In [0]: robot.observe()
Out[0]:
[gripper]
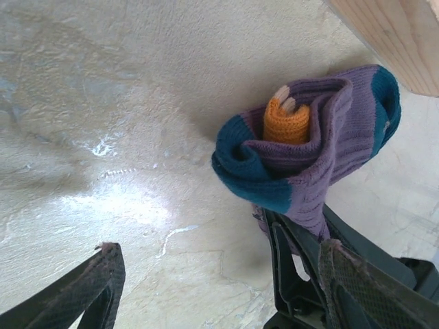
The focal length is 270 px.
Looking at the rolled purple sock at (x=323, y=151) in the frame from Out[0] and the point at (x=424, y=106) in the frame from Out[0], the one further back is the point at (x=424, y=106) in the frame from Out[0].
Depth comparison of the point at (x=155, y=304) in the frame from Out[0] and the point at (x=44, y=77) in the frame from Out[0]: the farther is the point at (x=155, y=304) in the frame from Out[0].
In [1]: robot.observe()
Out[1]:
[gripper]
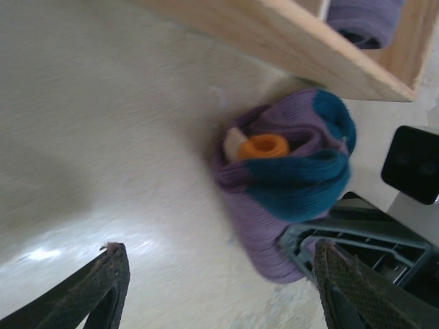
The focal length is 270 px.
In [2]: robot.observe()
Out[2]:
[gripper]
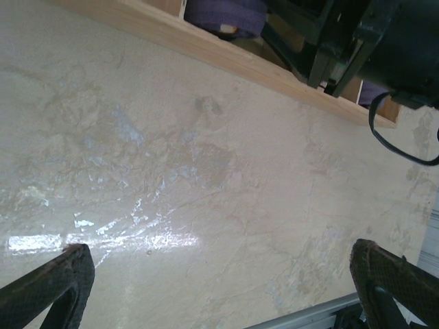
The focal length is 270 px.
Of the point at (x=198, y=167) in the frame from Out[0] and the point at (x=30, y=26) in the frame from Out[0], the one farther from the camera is the point at (x=198, y=167) in the frame from Out[0].
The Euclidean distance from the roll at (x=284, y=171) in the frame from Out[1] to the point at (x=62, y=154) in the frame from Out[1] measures 87 millimeters.
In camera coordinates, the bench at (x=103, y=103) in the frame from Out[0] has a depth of 106 millimeters.
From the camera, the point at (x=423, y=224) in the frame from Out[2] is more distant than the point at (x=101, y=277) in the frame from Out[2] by 429 millimeters.
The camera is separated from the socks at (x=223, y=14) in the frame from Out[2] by 178 millimeters.
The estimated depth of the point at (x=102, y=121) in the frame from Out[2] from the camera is 196 millimeters.
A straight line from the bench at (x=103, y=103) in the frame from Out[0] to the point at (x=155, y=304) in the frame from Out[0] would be 125 millimeters long.
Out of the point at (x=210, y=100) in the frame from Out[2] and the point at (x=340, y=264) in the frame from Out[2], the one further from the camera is the point at (x=340, y=264) in the frame from Out[2].
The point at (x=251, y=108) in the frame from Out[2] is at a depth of 272 millimeters.
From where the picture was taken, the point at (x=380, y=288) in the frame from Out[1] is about 60 millimeters away.
